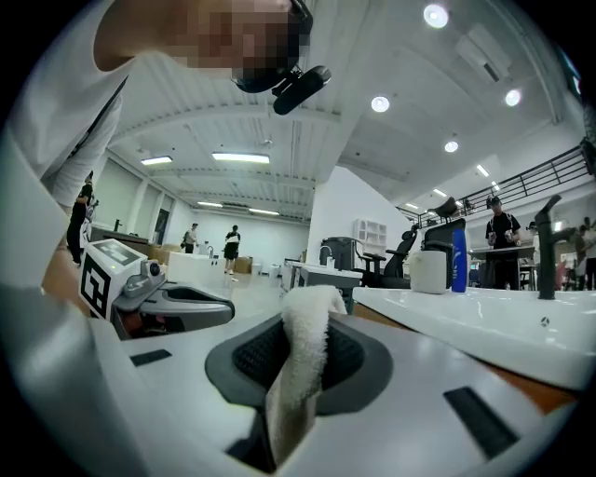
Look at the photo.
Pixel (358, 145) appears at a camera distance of 5.246 m.
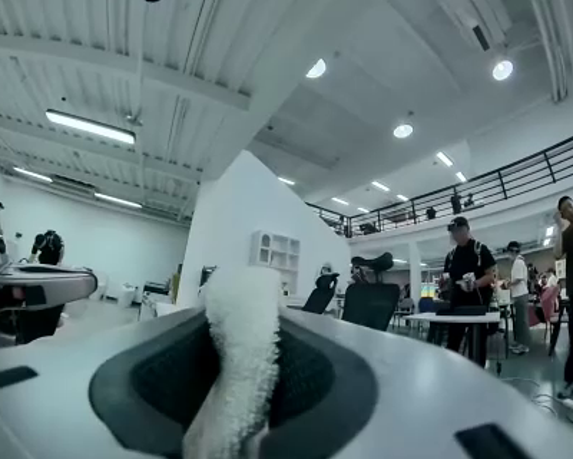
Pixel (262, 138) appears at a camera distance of 6.973 m.
